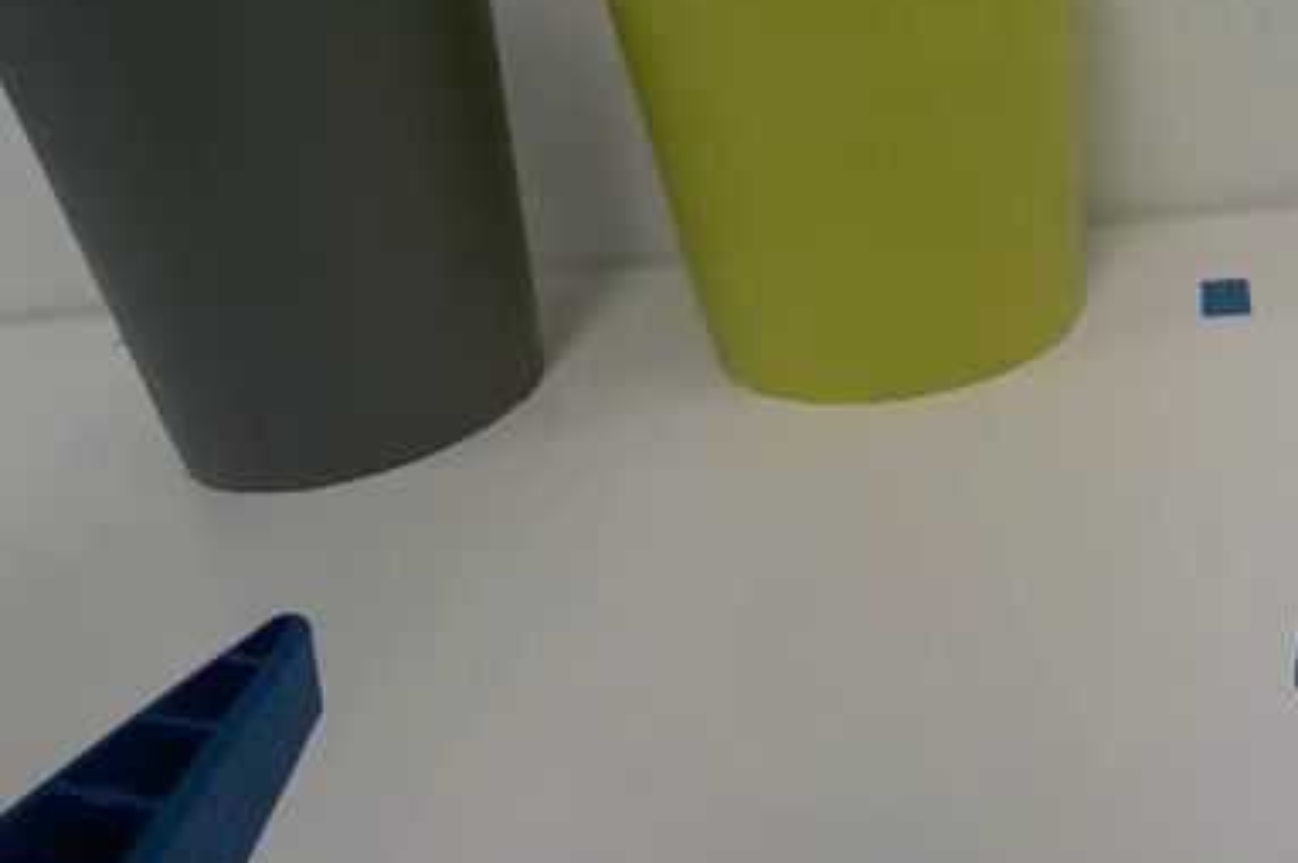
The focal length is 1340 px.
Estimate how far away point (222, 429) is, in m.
0.51
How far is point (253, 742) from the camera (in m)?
0.14
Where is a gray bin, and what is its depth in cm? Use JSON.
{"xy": [290, 164], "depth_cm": 47.0}
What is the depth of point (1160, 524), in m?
0.40
